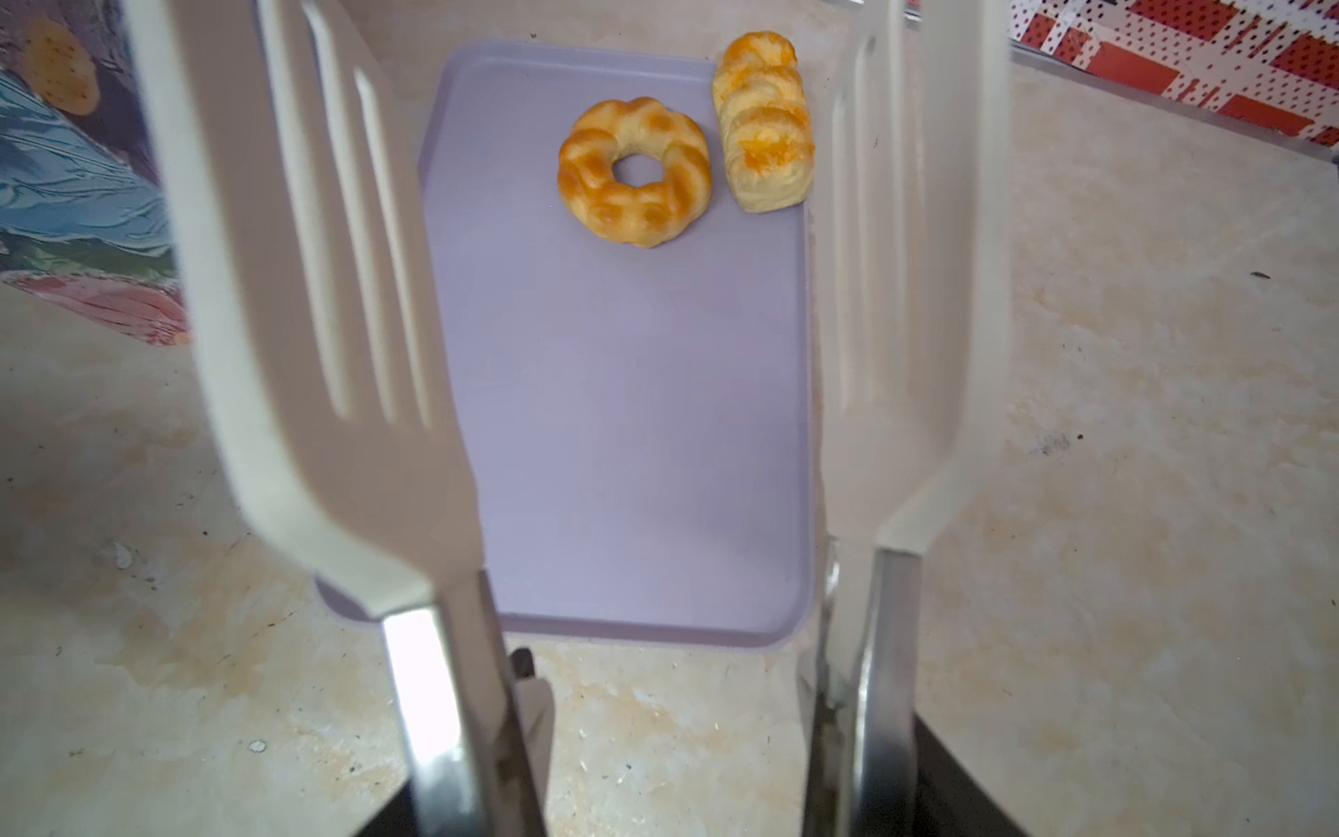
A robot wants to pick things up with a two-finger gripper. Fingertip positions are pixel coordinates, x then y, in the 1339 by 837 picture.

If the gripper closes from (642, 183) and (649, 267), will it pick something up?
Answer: Yes

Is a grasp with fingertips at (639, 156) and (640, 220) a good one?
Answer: No

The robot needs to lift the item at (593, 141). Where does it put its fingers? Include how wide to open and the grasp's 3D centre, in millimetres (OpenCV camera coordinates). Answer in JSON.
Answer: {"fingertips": [[552, 219], [635, 174]], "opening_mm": 65, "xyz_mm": [-56, -135, 318]}

